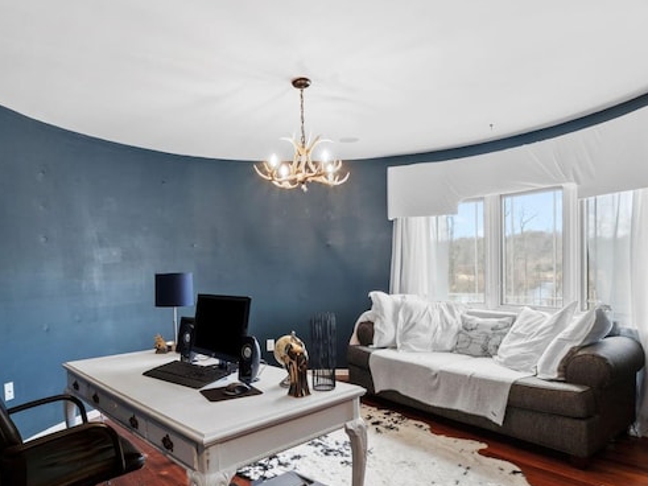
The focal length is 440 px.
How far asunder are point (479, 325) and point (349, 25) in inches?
112

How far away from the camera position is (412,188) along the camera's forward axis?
4.68 metres

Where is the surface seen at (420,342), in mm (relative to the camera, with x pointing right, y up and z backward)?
(880, -914, -4042)

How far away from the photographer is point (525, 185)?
3.94 metres

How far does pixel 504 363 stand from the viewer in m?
3.46

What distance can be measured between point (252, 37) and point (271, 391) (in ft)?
5.63

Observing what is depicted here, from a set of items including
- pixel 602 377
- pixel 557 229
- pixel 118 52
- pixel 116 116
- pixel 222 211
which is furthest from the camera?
pixel 222 211

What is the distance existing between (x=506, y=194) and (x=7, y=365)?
175 inches

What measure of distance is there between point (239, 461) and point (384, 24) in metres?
2.01

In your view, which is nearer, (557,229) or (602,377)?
(602,377)

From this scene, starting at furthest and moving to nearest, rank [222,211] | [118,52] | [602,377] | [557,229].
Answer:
[222,211]
[557,229]
[602,377]
[118,52]

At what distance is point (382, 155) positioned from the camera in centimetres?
486

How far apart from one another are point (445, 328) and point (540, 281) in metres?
0.95

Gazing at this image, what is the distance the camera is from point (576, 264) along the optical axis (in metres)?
3.77

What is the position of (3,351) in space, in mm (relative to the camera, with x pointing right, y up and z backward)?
(-2246, -762, -2992)

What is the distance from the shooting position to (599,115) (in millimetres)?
3580

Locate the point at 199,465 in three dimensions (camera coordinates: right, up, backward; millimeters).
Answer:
(-417, -747, -1455)

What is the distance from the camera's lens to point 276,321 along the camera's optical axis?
16.1 feet

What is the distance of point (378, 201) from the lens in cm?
504

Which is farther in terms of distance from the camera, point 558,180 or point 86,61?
point 558,180

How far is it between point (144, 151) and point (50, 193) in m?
1.02

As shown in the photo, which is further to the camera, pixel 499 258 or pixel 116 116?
pixel 499 258

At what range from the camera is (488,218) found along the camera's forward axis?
4440 millimetres
